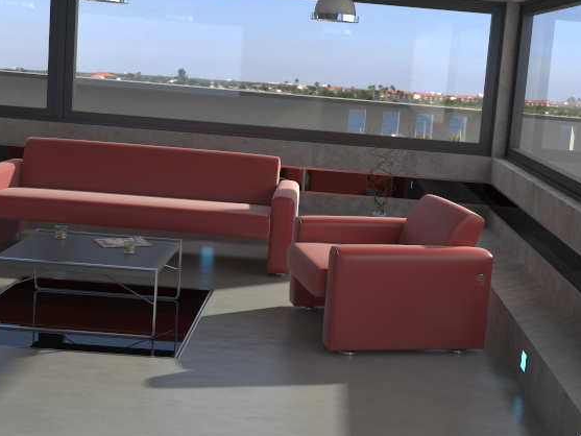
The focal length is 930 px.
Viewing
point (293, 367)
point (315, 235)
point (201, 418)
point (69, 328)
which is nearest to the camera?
point (201, 418)

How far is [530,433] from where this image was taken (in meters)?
4.62

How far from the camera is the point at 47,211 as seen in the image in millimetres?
7420

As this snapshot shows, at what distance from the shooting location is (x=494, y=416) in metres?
4.81

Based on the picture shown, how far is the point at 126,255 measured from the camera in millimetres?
6073

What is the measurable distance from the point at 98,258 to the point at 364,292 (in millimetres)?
1702

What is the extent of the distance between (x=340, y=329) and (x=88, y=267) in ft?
5.13

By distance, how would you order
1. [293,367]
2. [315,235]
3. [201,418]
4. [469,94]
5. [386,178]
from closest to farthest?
[201,418] → [293,367] → [315,235] → [386,178] → [469,94]

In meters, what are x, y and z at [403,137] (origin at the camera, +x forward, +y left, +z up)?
(9.01, -1.11, 0.79)

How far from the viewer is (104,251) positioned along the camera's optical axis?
6.12m

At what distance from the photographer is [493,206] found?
8609mm

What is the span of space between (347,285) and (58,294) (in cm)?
224

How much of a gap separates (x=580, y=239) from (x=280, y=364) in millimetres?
2002

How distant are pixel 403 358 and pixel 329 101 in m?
3.89

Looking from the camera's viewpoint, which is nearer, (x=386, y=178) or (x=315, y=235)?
(x=315, y=235)

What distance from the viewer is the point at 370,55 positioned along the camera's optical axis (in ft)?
29.2

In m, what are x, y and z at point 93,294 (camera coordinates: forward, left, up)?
(6.68, 1.39, -0.54)

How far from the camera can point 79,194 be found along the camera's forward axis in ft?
25.3

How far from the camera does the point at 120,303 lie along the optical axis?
6507mm

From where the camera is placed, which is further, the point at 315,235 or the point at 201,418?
the point at 315,235

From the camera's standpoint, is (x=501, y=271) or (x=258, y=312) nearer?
(x=258, y=312)

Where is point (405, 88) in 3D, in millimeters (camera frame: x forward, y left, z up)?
(8950, -1121, 1269)

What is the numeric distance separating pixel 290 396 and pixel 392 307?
1013 mm
